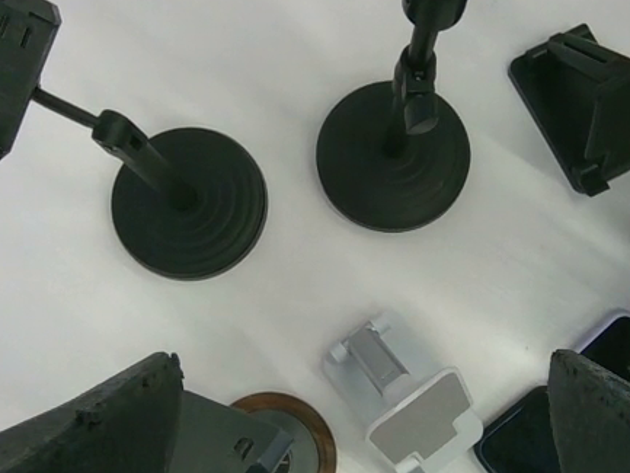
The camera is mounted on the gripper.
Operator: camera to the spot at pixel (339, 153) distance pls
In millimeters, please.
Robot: About 460 millimeters.
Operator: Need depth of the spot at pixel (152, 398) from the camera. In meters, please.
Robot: Estimated at 0.127 meters.
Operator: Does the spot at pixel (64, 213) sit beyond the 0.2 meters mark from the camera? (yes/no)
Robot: yes
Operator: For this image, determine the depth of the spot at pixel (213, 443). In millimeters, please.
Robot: I'd say 342 millimeters.
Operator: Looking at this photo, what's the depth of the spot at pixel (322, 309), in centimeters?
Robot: Roughly 45.2 centimeters from the viewpoint.
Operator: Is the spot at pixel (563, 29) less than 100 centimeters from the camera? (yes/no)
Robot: yes
